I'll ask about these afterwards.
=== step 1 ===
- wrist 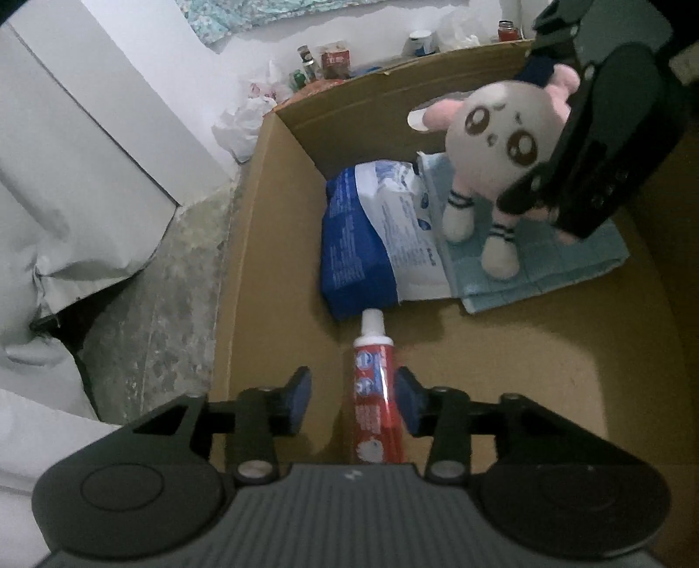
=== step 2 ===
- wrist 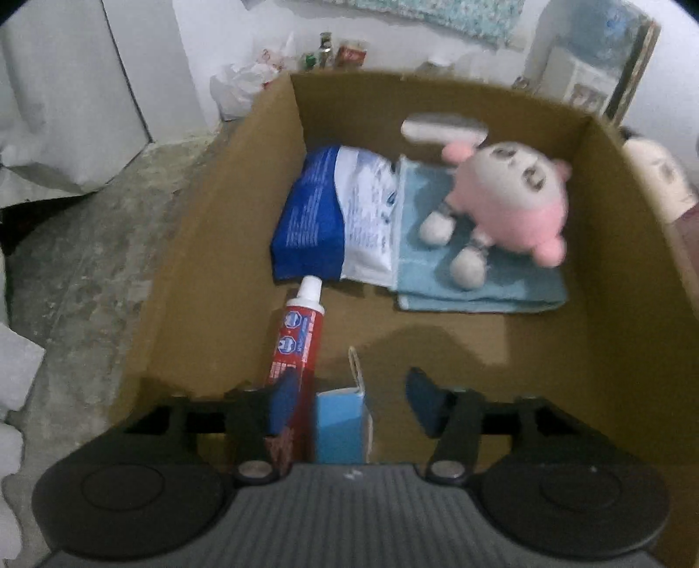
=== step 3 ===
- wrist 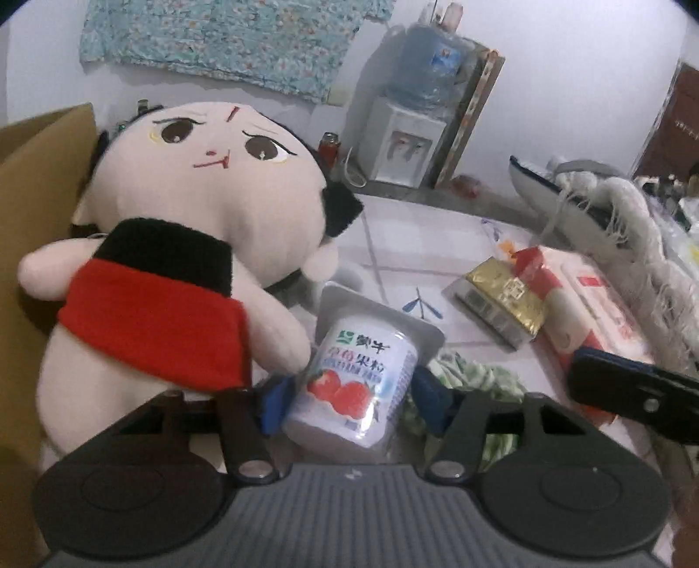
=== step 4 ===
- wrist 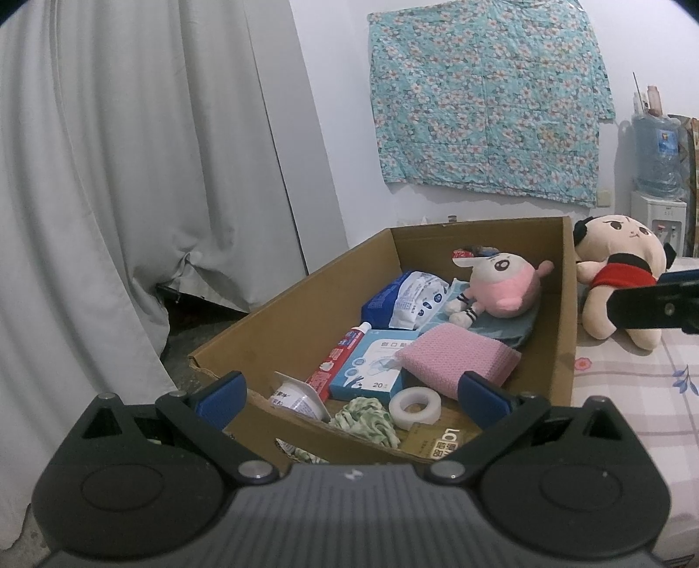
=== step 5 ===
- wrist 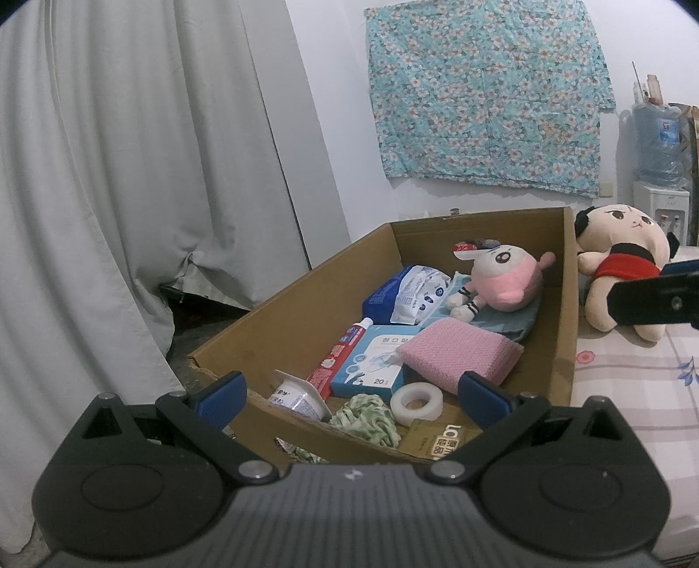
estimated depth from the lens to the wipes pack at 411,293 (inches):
17.0
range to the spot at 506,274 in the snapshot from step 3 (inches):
9.7
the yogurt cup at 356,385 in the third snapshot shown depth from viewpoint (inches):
4.3
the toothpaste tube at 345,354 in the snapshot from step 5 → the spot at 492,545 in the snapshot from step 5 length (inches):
14.1
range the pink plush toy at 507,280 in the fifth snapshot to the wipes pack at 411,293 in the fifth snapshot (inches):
5.3
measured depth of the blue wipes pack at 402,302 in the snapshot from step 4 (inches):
17.0
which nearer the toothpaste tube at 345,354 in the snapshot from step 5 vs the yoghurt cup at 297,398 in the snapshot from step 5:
yoghurt cup
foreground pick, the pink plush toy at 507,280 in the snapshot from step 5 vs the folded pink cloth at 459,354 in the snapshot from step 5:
folded pink cloth
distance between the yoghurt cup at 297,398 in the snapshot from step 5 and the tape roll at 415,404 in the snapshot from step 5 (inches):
4.4
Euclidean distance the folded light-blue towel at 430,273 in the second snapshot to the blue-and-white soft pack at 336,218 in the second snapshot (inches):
3.0
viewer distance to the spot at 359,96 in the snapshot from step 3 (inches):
55.4
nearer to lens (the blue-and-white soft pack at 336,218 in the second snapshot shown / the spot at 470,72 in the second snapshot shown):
blue-and-white soft pack at 336,218 in the second snapshot shown
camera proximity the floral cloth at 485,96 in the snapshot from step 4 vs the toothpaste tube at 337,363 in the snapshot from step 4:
toothpaste tube
